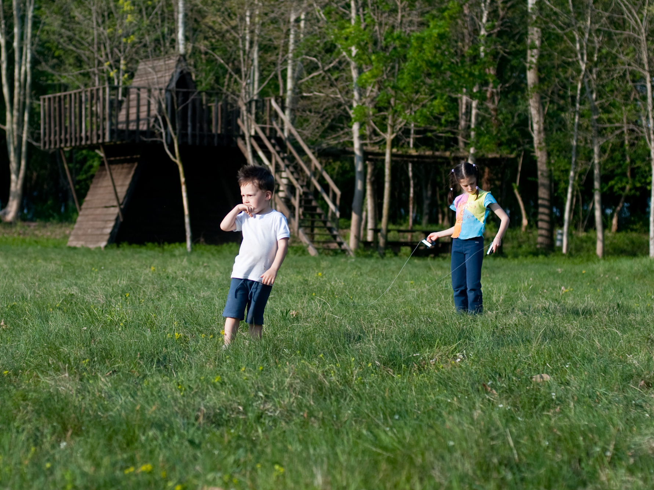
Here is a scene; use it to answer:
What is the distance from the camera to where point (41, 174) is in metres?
45.5

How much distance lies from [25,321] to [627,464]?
202 inches

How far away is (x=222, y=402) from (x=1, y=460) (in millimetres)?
1120

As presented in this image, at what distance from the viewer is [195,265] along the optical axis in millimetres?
13359

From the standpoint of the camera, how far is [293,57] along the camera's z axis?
894 inches

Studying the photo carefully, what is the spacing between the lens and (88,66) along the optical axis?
31.3 m

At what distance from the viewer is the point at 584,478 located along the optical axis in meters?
2.99

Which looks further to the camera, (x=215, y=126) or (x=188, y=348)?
(x=215, y=126)

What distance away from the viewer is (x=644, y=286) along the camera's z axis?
1049cm

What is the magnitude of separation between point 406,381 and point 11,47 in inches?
1588

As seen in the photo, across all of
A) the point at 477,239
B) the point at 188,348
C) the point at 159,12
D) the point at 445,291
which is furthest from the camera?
the point at 159,12

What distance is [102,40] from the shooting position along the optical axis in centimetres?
3006

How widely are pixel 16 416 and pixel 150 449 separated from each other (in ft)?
3.00

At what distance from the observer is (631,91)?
24622mm

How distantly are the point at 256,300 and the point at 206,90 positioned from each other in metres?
16.9

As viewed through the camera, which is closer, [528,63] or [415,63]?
[415,63]

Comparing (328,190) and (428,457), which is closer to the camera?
(428,457)

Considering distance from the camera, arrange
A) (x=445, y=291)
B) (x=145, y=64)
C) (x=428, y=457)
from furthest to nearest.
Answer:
(x=145, y=64), (x=445, y=291), (x=428, y=457)

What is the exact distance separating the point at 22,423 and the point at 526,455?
8.08ft

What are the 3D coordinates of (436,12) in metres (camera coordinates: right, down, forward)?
(3.34, -7.11, 22.09)

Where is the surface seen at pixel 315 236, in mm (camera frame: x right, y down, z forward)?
(-365, -251, 22565)

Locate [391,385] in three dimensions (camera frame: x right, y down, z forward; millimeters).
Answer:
(377, 822, 4224)

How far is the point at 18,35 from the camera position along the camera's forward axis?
2975cm
